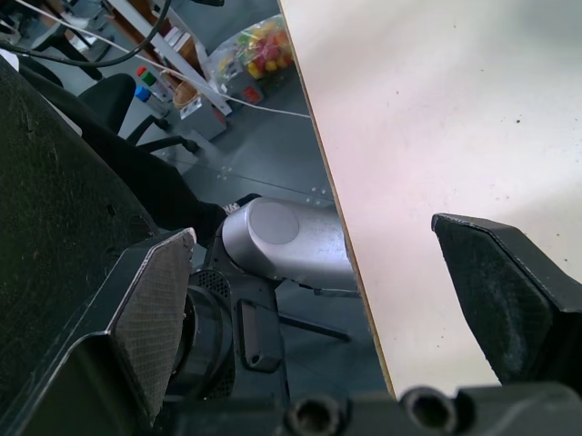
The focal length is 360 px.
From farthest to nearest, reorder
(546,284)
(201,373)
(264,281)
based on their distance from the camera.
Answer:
(264,281)
(201,373)
(546,284)

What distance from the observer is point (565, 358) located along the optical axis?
61 millimetres

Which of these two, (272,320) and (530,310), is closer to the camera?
(530,310)

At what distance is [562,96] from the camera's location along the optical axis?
171 millimetres

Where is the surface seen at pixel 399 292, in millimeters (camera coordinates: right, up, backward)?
(50, -36, -166)

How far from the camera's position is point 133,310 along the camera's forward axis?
67 millimetres

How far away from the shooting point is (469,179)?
6.88 inches

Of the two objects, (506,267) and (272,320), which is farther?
(272,320)

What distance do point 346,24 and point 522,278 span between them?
27.9cm

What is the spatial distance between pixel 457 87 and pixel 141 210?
228mm

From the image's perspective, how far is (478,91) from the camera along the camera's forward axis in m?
0.20

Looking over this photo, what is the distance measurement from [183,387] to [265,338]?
0.252 ft

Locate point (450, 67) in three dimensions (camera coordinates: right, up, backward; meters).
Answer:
(0.096, 0.090, -0.214)

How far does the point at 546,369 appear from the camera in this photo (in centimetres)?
6.3

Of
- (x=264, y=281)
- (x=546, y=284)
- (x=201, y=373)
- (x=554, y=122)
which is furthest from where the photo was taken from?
(x=264, y=281)

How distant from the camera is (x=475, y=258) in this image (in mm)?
84

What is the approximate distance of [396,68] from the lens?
0.777 ft

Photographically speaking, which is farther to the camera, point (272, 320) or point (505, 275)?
point (272, 320)

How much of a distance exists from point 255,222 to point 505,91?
0.780 feet

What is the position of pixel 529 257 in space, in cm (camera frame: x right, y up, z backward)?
(4.7, -0.8, -7.0)

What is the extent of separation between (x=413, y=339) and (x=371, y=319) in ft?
0.07

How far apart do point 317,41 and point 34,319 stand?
276 millimetres

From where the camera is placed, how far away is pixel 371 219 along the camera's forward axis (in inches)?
7.56
